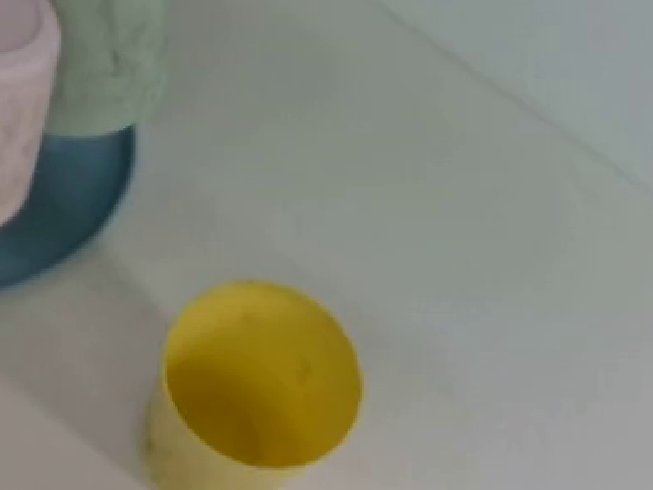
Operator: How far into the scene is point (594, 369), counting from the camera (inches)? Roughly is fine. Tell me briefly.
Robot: It's about 21 inches away.
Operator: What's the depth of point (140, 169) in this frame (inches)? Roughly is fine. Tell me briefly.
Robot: 20 inches, roughly.
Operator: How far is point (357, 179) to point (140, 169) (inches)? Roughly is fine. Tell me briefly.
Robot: Roughly 5 inches in a straight line.
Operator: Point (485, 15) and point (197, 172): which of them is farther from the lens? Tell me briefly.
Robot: Probably point (485, 15).
